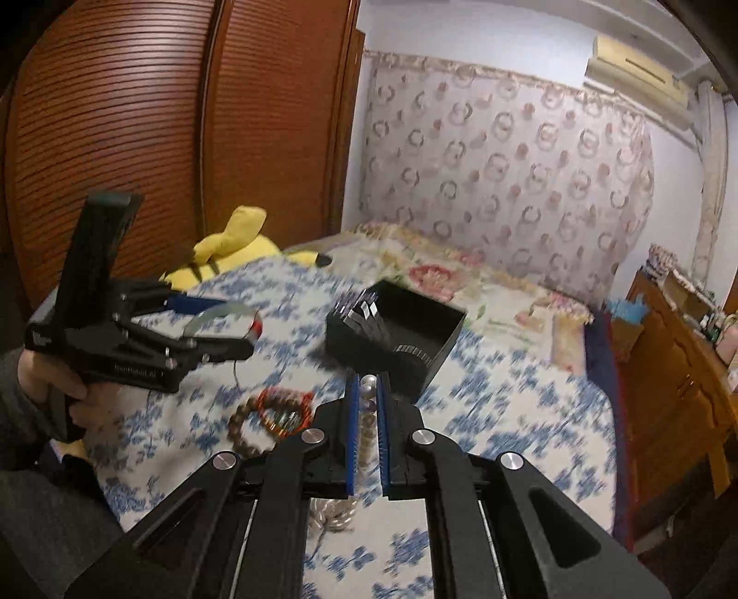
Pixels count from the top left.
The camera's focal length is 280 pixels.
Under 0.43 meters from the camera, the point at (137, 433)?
yes
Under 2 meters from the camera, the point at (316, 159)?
yes
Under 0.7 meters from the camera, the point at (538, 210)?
no
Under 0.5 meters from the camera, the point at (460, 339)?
yes
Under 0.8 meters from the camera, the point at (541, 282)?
no
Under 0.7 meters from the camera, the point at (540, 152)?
no
